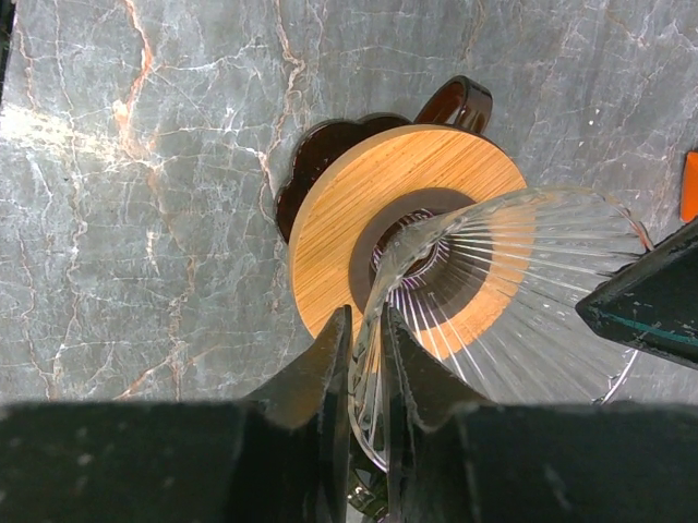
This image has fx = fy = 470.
depth of the surface at (x=259, y=240) - 10.2 inches.
depth of the surface at (x=301, y=75) - 9.1 inches.
the surface at (x=493, y=433) observed depth - 1.3 inches.
the surface at (x=309, y=195) observed depth - 6.4 inches.
